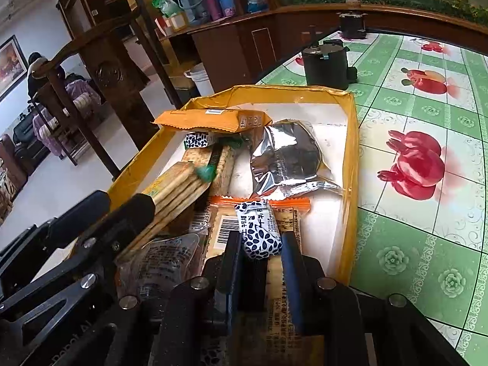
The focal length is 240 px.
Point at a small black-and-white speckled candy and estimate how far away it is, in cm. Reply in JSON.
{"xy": [259, 234], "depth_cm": 11.9}
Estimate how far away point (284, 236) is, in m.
0.112
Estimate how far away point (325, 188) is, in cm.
16.5
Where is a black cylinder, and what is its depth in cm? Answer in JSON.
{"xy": [326, 65], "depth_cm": 25.2}
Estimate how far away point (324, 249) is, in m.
0.146
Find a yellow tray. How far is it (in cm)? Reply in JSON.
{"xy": [353, 157], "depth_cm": 14.0}
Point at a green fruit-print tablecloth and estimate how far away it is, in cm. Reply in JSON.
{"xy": [455, 142], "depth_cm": 17.5}
